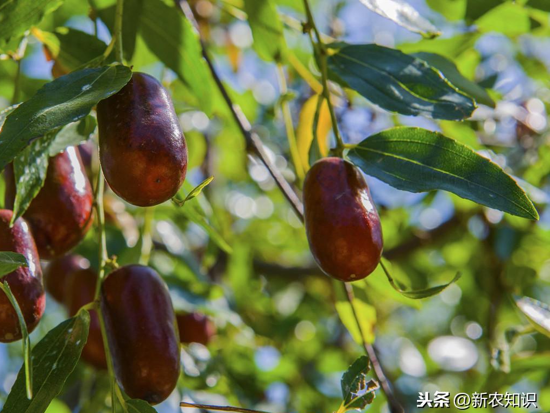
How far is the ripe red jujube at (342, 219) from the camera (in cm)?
46.8
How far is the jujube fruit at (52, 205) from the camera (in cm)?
49.2
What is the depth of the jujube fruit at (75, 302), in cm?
57.5
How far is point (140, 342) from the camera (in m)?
0.478
